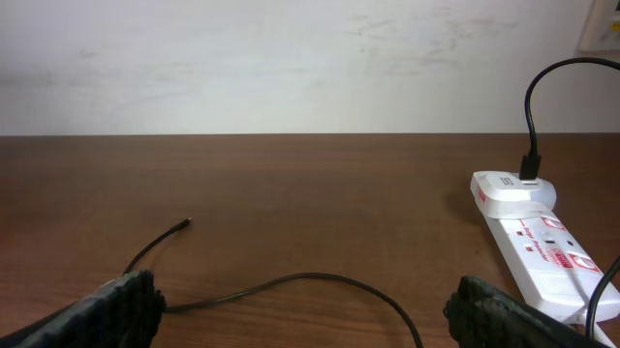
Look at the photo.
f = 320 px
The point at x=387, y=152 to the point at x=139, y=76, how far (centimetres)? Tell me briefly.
As the crow flies, the point at x=387, y=152 to the point at x=139, y=76 is 51.2 centimetres.

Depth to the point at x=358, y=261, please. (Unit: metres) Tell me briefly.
The range from the camera to the point at x=358, y=261 is 0.331 metres.

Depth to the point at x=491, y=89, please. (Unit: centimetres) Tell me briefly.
The z-distance from the camera to the point at x=491, y=89 is 55.4 centimetres.

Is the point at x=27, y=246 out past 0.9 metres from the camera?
no

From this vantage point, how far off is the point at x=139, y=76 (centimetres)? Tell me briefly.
The distance from the camera to the point at x=139, y=76 is 63.0 centimetres.

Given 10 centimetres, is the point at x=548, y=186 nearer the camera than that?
no

